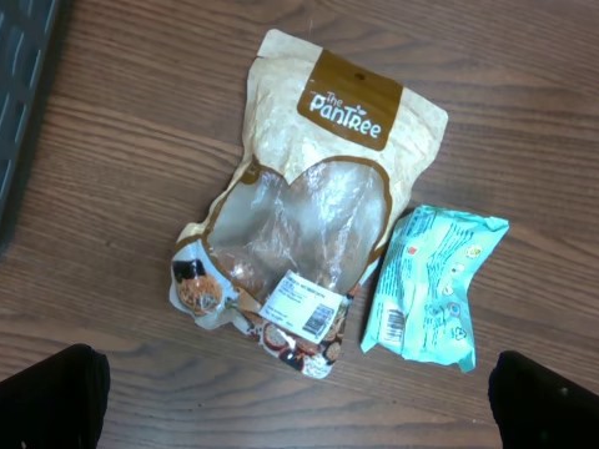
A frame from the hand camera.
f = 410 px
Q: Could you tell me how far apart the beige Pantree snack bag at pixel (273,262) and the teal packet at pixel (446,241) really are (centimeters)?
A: Approximately 12.2 centimeters.
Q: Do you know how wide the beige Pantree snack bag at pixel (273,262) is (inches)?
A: That'd be about 4.7 inches.
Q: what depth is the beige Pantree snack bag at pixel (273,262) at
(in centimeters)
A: 27.6 centimeters.
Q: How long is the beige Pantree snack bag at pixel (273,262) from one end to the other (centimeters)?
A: 21.1 centimeters end to end.
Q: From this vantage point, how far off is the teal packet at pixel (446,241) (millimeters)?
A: Around 286 millimeters.
